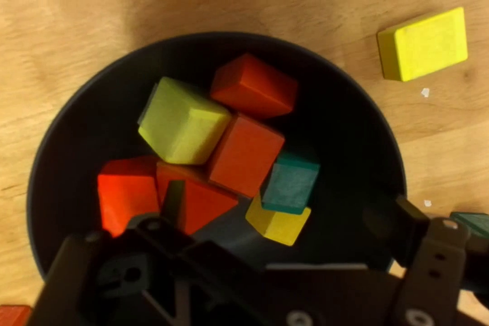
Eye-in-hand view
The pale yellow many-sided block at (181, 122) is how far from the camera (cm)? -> 15.4 cm
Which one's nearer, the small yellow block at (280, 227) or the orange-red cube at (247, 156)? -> the orange-red cube
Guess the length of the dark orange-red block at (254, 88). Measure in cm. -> 4.1 cm
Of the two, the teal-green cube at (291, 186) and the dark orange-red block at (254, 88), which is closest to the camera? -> the dark orange-red block
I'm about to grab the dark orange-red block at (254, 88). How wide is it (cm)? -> 2.6 cm
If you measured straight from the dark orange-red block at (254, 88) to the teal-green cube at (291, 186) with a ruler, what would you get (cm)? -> 5.8 cm
